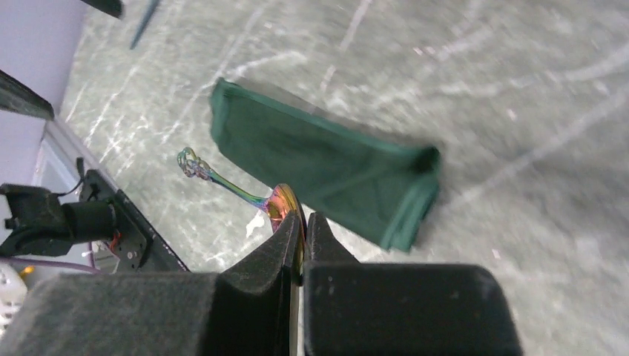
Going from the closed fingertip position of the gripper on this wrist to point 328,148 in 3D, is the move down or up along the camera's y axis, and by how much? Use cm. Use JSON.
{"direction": "up", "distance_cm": 4.4}

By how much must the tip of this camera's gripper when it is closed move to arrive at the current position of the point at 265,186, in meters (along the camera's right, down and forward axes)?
(-0.056, -0.007, 0.213)

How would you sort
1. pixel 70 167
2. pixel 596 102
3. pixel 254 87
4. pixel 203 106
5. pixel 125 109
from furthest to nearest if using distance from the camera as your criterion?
pixel 70 167, pixel 125 109, pixel 203 106, pixel 254 87, pixel 596 102

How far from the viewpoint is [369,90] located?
300mm

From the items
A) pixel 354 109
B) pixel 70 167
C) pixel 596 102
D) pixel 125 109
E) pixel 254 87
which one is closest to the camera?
pixel 596 102

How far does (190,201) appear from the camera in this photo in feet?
1.399

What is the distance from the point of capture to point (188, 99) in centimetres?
42.6

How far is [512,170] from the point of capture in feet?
0.799

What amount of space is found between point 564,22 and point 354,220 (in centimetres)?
21.6

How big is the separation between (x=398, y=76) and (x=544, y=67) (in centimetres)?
10.8

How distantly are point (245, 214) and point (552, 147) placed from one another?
11.95 inches

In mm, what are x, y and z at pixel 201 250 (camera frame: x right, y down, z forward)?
(-155, 96, 418)

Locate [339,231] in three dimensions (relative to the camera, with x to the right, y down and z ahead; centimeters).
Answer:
(1.9, 5.3, 31.6)

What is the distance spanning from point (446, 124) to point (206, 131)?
11.32 inches

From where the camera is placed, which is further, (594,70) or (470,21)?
(470,21)

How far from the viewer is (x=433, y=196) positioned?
263 mm

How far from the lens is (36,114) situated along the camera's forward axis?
17.5 cm

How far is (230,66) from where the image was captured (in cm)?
38.7

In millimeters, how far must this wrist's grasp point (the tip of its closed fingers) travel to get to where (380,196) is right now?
133

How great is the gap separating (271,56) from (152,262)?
341 millimetres

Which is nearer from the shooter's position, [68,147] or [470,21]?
[470,21]

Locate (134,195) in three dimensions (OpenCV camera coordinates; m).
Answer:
(-0.285, 0.029, 0.491)

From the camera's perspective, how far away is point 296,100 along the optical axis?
0.340m

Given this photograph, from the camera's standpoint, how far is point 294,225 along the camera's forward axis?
0.119 m

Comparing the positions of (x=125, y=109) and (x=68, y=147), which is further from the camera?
(x=68, y=147)

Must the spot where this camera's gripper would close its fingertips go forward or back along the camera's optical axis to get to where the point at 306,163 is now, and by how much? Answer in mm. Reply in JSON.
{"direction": "forward", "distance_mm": 162}

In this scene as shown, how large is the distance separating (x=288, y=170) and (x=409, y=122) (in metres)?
0.125
